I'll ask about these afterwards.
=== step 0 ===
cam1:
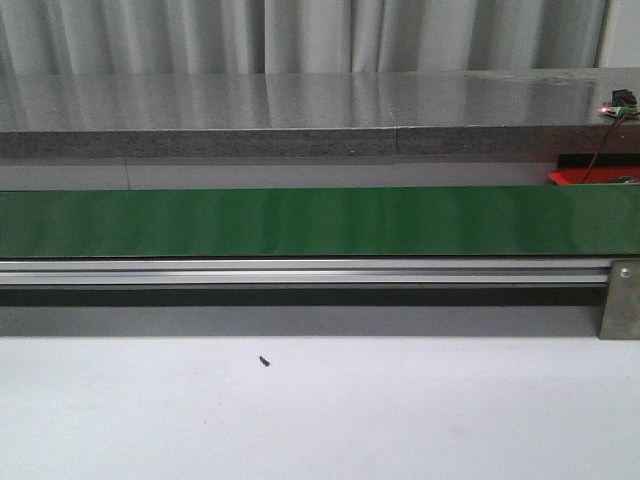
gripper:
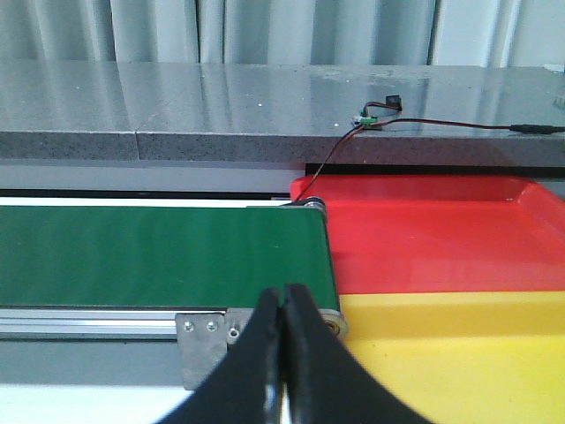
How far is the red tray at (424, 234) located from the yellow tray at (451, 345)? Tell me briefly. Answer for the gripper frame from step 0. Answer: Best guess: 18.2 cm.
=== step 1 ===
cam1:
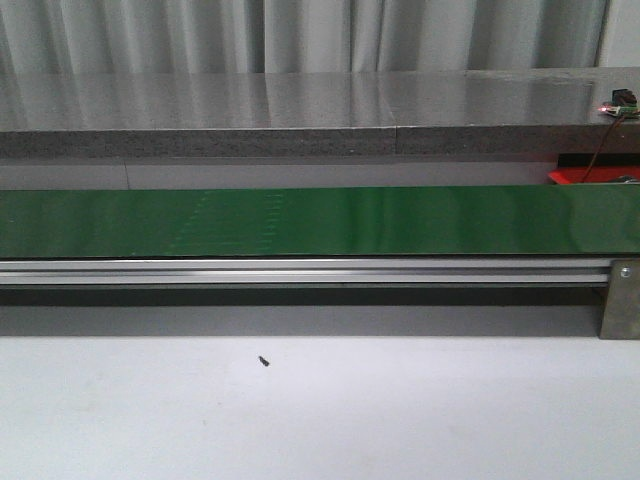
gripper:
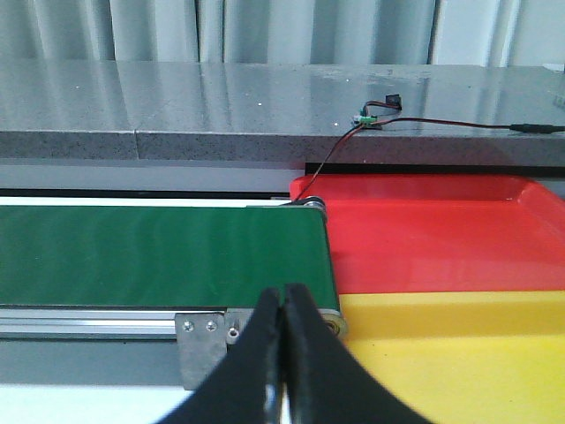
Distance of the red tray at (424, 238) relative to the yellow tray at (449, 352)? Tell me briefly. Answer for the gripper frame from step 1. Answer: Roughly 18.0 cm.
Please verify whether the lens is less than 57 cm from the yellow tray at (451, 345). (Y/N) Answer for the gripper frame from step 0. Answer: Y.
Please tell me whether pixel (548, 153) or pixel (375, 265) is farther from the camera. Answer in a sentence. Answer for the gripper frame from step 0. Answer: Pixel (548, 153) is the more distant one.
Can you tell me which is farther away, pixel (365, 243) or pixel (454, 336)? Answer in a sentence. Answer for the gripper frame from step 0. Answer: Pixel (365, 243) is the more distant one.
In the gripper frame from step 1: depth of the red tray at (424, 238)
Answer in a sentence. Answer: Its depth is about 50.5 cm.
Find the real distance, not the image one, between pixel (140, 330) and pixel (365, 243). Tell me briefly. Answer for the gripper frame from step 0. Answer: approx 28.0 cm
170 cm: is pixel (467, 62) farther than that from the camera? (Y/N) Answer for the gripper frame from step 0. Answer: N.
